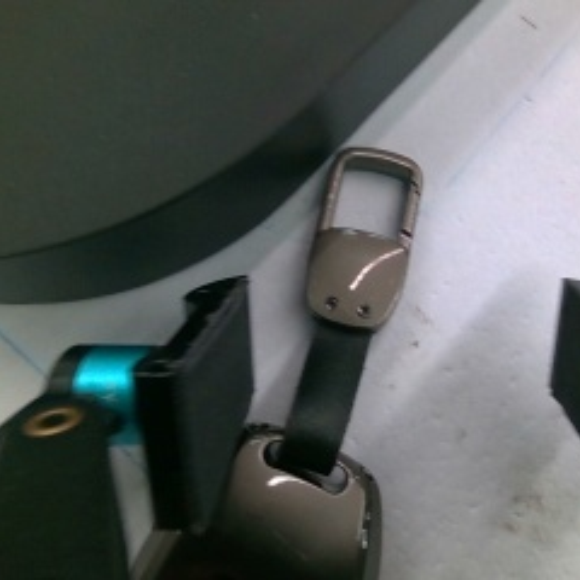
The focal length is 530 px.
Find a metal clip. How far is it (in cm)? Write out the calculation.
Position in the image: (358, 259)
Edge pixels: (316, 228), (409, 247)
Size in the image = sqrt((409 - 316)^2 + (247 - 228)^2) = 95 px
True size ≈ 2.1 cm
Distance from the camera = focal length * true size / size in the image = 530 * 2.1 / 95 = 11.7 cm
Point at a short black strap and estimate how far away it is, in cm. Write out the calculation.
Position in the image: (329, 380)
Edge pixels: (304, 467), (346, 329)
Size in the image = sqrt((346 - 304)^2 + (467 - 329)^2) = 144 px
True size ≈ 2.8 cm
Distance from the camera = focal length * true size / size in the image = 530 * 2.8 / 144 = 10.3 cm
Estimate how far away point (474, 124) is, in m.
0.131
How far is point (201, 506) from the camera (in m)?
0.068
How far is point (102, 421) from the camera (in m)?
0.061
